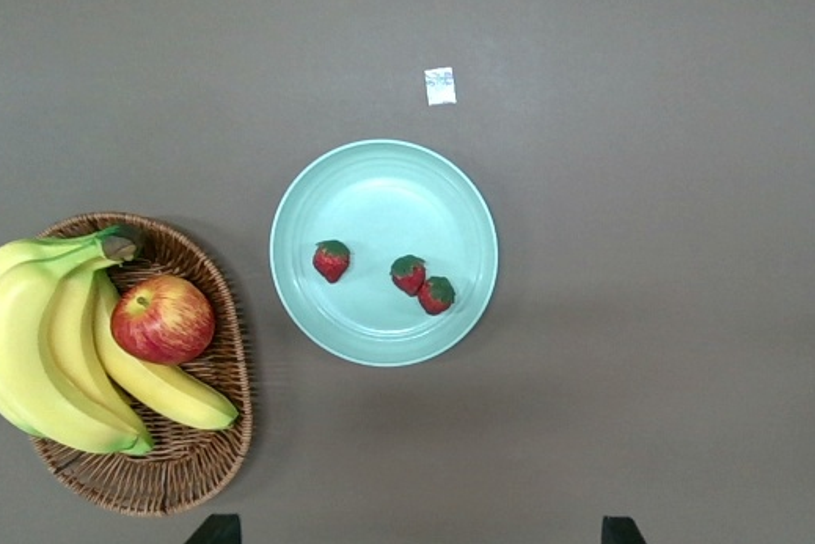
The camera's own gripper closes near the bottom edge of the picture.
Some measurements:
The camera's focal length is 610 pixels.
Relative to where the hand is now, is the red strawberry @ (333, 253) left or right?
I'd say left.

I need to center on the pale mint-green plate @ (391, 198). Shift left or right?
Going by the photo, left.

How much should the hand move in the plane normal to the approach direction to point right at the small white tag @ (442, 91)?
The alignment correction needed for the small white tag @ (442, 91) in the gripper frame is 0.8 cm to the left and 20.9 cm up.

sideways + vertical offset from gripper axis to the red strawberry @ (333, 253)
The in-plane displacement from the gripper axis to the red strawberry @ (333, 253) amounts to 9.9 cm to the left and 6.9 cm up.

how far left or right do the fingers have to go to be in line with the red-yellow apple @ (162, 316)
That's 23.1 cm to the left.

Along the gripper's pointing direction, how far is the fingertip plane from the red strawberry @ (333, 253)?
Roughly 36.0 cm ahead of the tips.

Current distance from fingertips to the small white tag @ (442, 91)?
Looks like 43.6 cm.

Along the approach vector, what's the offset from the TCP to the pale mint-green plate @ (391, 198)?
Approximately 38.9 cm.

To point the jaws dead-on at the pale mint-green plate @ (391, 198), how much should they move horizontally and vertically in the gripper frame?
Move 5.3 cm to the left and 11.8 cm up.

